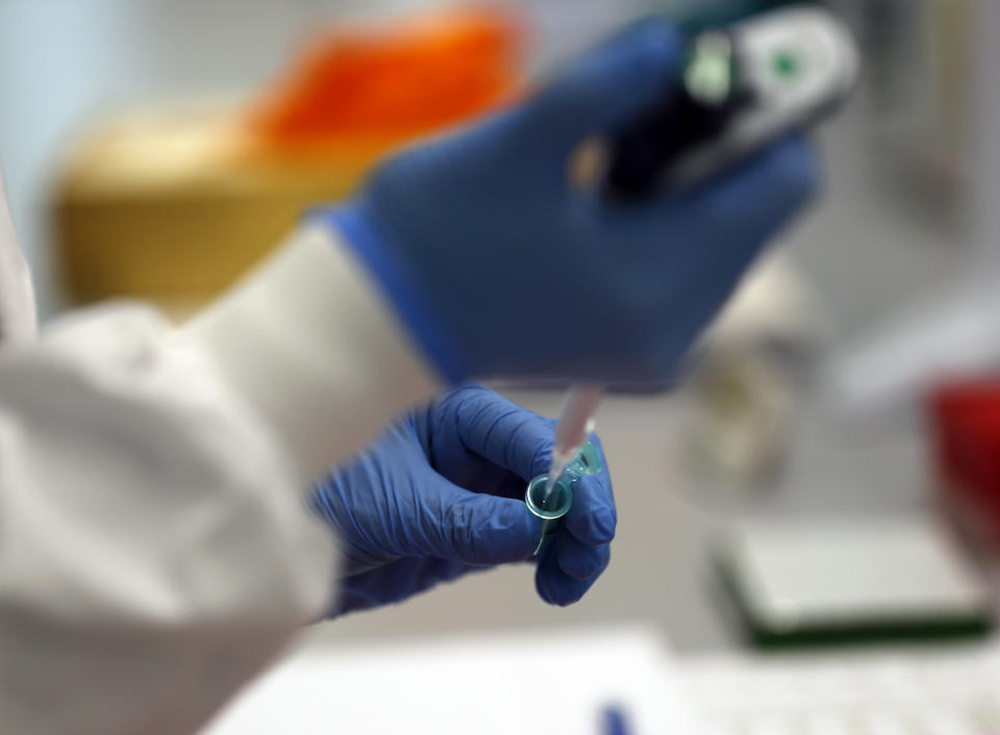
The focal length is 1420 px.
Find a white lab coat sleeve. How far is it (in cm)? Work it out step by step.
Position in the image: (314, 350)
Edge pixels: (255, 271), (376, 431)
Apparent size = sqrt((376 - 255)**2 + (431 - 271)**2) = 201 px
True size ~ 5.5 cm
Depth = focal length * true size / apparent size = 1420 * 5.5 / 201 = 38.9 cm
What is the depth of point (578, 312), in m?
0.38
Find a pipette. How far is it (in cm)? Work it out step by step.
Position in the image: (719, 132)
Edge pixels: (544, 503), (802, 7)
Apparent size = sqrt((802 - 544)**2 + (503 - 7)**2) = 559 px
True size ~ 15.2 cm
Depth = focal length * true size / apparent size = 1420 * 15.2 / 559 = 38.6 cm
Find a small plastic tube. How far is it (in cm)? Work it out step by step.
Position in the image: (558, 493)
Edge pixels: (534, 555), (592, 444)
Apparent size = sqrt((592 - 534)**2 + (555 - 444)**2) = 125 px
True size ~ 3.5 cm
Depth = focal length * true size / apparent size = 1420 * 3.5 / 125 = 39.8 cm
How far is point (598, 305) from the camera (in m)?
0.38
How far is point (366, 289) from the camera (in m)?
0.39
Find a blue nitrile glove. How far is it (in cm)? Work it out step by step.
Position in the image: (563, 241)
Edge pixels: (371, 270), (813, 186)
Apparent size = sqrt((813 - 371)**2 + (270 - 186)**2) = 450 px
True size ~ 12.1 cm
Depth = focal length * true size / apparent size = 1420 * 12.1 / 450 = 38.2 cm
